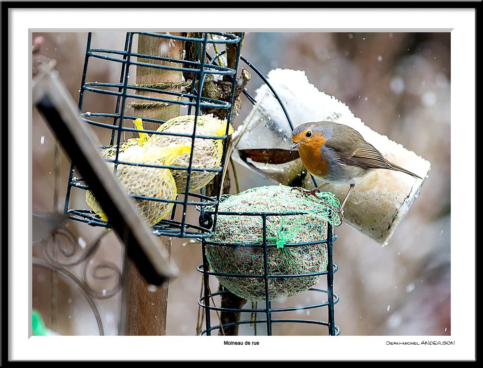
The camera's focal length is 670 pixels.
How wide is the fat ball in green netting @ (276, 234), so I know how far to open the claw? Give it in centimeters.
about 10.4 centimeters
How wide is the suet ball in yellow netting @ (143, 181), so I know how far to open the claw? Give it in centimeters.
about 6.6 centimeters
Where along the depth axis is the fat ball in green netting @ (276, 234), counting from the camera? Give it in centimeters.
about 59.6 centimeters
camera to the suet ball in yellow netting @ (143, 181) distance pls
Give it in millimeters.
about 529 millimeters
